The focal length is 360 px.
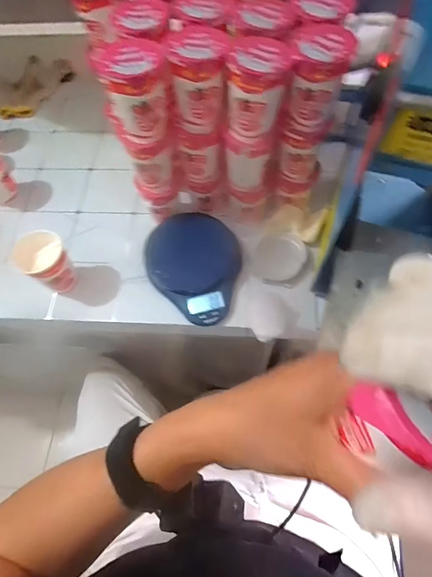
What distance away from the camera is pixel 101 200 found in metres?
0.637

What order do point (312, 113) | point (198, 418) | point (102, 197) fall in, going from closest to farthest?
point (198, 418), point (312, 113), point (102, 197)

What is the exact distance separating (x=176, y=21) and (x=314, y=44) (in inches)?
6.18

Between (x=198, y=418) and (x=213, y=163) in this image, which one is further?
(x=213, y=163)

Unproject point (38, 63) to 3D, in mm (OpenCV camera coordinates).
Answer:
(-422, -534, 846)

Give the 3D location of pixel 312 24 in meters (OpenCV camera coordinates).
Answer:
(0.105, -0.287, 0.387)

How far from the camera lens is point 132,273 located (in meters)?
0.560

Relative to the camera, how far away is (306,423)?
0.670 feet

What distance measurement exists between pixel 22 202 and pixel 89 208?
0.386 ft

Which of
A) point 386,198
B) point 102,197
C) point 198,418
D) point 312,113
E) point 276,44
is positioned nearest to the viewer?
point 198,418

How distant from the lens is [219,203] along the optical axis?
58.0 centimetres

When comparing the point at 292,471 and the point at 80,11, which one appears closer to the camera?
the point at 292,471

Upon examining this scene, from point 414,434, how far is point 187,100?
1.345 feet

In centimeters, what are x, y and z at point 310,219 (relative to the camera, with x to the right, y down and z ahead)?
(14.9, -10.8, 56.1)

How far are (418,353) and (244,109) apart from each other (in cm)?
34.4

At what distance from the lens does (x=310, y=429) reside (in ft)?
0.666

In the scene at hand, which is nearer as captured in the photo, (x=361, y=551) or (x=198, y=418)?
(x=198, y=418)

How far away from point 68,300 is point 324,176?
43.1 cm

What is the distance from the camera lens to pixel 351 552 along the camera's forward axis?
1.566 ft

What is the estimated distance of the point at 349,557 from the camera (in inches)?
18.69

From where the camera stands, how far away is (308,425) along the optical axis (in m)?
0.204

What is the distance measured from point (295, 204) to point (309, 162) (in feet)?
0.256

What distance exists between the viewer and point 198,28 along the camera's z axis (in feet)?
1.291
